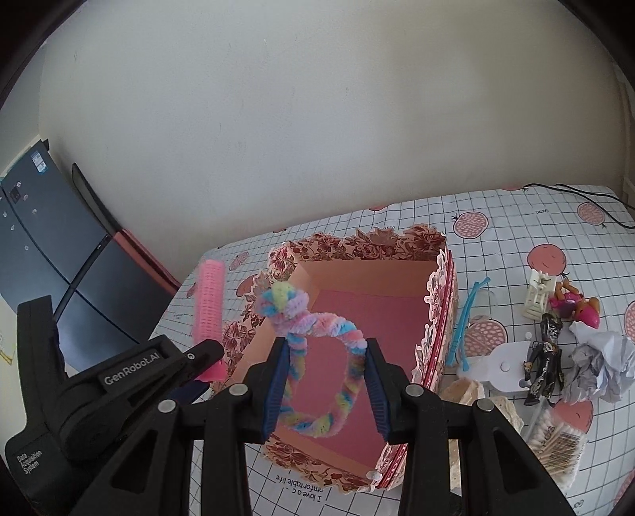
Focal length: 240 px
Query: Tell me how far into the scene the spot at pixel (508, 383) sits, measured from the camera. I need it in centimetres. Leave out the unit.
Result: 18
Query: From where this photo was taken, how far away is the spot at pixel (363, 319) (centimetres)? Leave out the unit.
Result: 35
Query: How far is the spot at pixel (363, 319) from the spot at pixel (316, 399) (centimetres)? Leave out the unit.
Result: 13
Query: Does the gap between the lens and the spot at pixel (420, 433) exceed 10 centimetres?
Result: No
